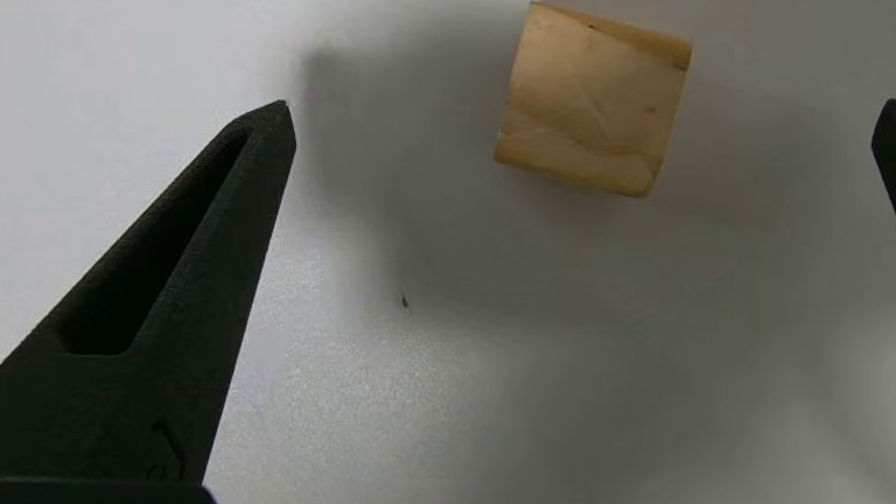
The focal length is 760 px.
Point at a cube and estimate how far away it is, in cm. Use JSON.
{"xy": [593, 99], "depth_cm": 11.4}
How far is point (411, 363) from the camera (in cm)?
14.6
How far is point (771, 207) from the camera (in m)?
0.140
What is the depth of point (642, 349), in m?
0.143
